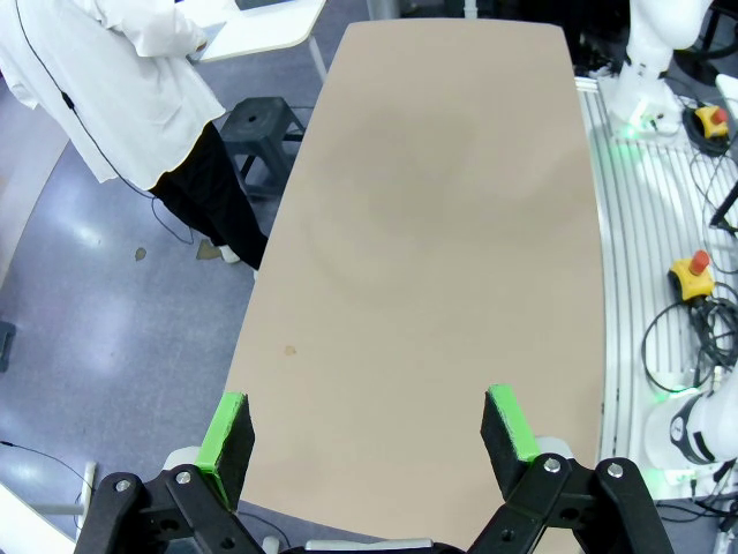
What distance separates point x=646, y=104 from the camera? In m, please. About 0.800 m from the camera.
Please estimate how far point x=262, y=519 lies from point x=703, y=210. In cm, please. Around 173.4 cm, point to point.
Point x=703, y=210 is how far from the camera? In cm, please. Depth: 76.0 cm.
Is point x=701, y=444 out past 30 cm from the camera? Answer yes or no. Yes
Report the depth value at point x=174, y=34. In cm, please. Estimated at 76.8 cm.
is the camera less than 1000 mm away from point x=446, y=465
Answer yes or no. Yes
